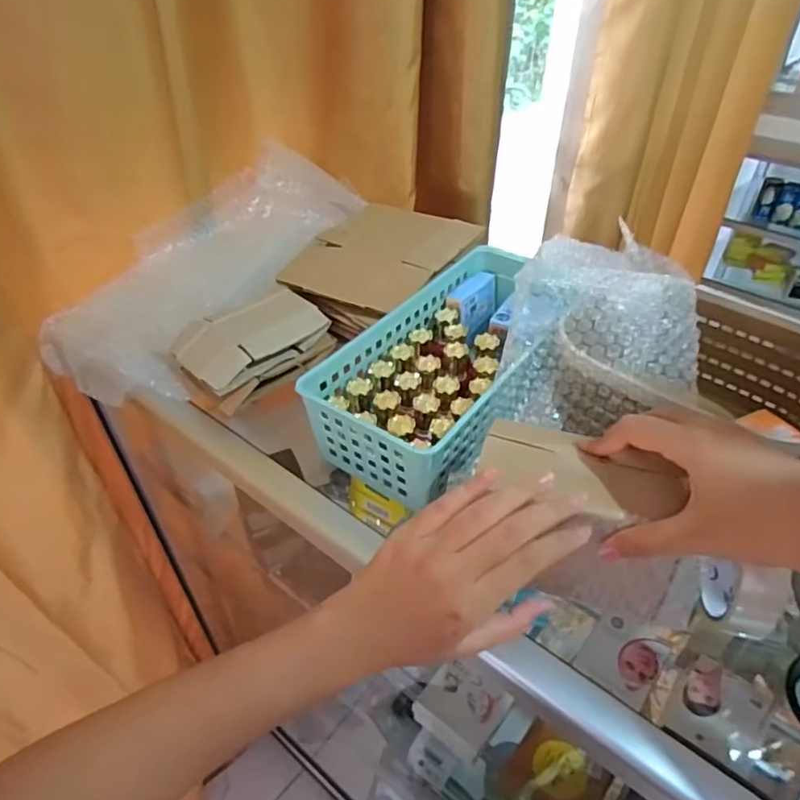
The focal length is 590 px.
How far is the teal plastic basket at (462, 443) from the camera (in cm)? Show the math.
Edges: (307, 420), (524, 260)
Actual span ≈ 24.9 cm
Apparent span = √((524 − 307)² + (420 − 260)²) = 270 px
Depth = focal length × actual span / apparent span = 590 × 24.9 / 270 = 54.4 cm
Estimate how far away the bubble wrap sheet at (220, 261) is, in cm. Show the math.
Edges: (79, 391), (335, 179)
Actual span ≈ 39.4 cm
Apparent span = √((335 − 79)² + (391 − 179)²) = 332 px
Depth = focal length × actual span / apparent span = 590 × 39.4 / 332 = 70.0 cm
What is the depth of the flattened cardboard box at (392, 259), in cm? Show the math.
Edges: (278, 280), (483, 232)
Actual span ≈ 23.6 cm
Apparent span = √((483 − 278)² + (280 − 232)²) = 211 px
Depth = focal length × actual span / apparent span = 590 × 23.6 / 211 = 66.0 cm
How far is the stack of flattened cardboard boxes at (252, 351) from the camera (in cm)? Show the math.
Edges: (191, 396), (321, 311)
Actual span ≈ 16.0 cm
Apparent span = √((321 − 191)² + (396 − 311)²) = 155 px
Depth = focal length × actual span / apparent span = 590 × 16.0 / 155 = 60.9 cm
